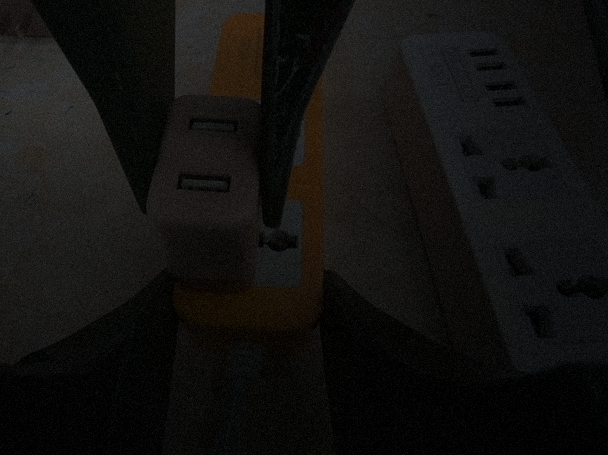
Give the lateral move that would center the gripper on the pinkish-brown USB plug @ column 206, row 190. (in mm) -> left by 10
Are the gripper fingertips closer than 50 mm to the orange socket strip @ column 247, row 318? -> Yes
